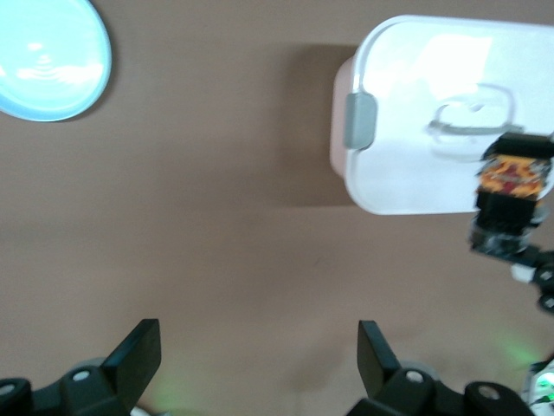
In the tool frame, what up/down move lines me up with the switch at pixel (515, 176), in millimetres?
82 mm up

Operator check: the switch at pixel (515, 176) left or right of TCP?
right

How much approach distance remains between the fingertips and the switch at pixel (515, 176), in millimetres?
152 mm

